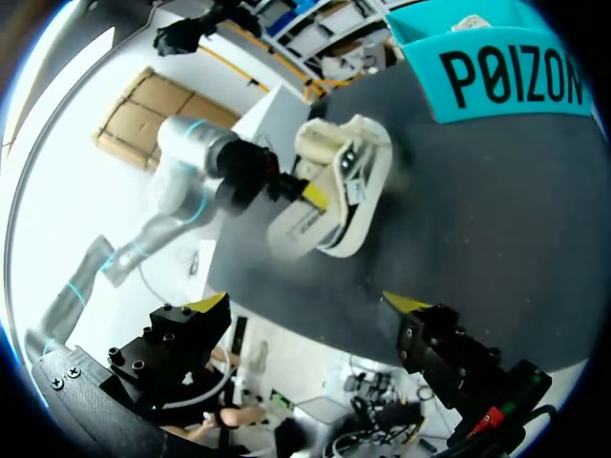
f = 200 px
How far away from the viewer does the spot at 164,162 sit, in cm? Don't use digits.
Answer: Thirty-one centimetres.
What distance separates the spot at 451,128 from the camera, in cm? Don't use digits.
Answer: Twenty-four centimetres.
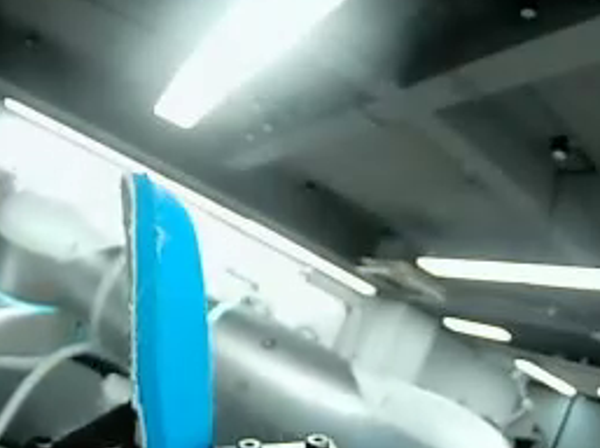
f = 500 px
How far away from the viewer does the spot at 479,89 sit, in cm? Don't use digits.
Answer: Two hundred forty-eight centimetres.
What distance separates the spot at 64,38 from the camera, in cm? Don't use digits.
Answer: Four hundred eight centimetres.
